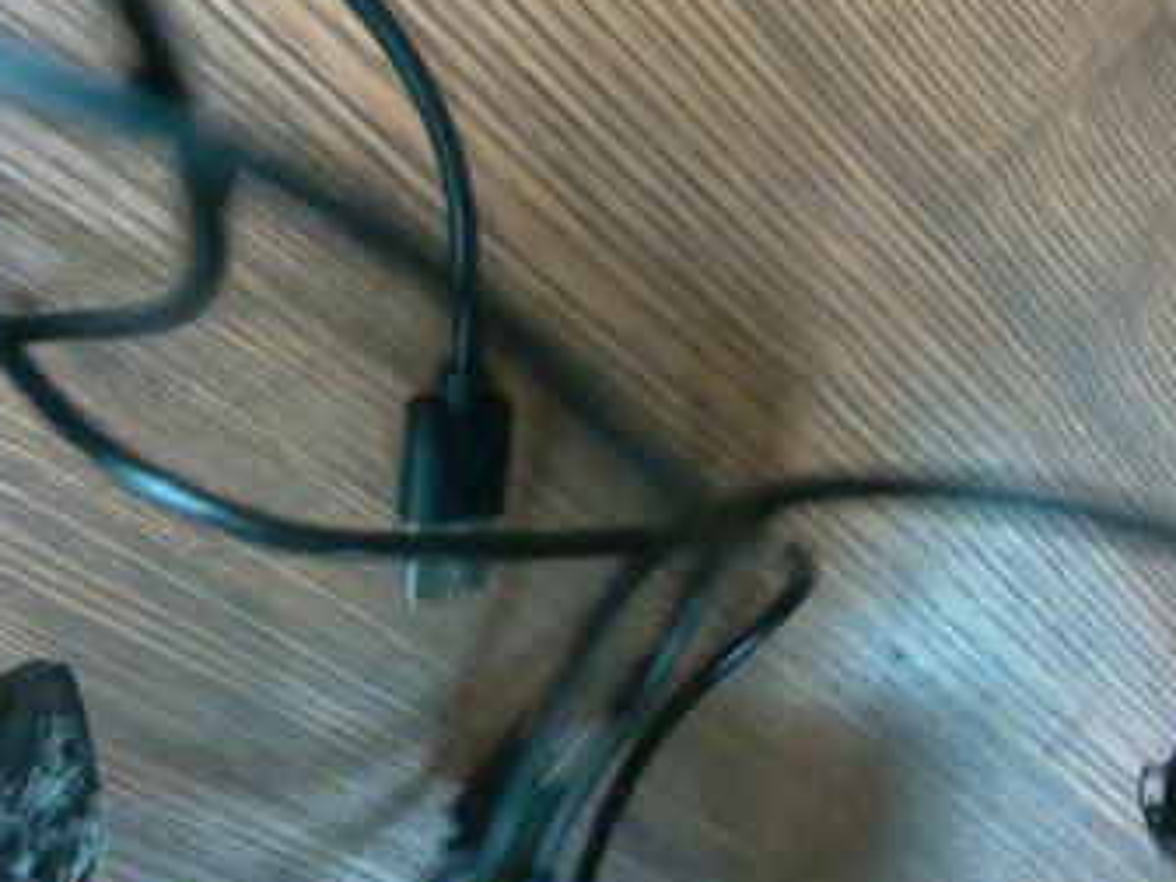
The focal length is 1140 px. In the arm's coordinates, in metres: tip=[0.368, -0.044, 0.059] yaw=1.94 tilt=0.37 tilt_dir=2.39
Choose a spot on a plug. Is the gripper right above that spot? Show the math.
Plug: pixel (460, 414)
Where the gripper would land: (471, 435)
Gap right in the picture ≈ -0.002 m
Gap up in the picture ≈ 0.003 m
Picture right, in the arm's axes = (cos(yaw), sin(yaw)) = (cos(1.94), sin(1.94)) = (-0.361, 0.933)
Picture up, in the arm's axes = (-sin(yaw), cos(yaw)) = (-0.933, -0.361)
Move = gap right × picture right + gap up × picture up = -0.002 × (-0.361, 0.933) + 0.003 × (-0.933, -0.361) = (-0.002, -0.003) m
Goal = tip + move = (0.368, -0.044) + (-0.002, -0.003) = (0.366, -0.047) m
Length of the move = √((-0.002)² + (-0.003)²) = 0.004 m
Lined up (within 0.02 m)? 0.004 < 0.02, so yes
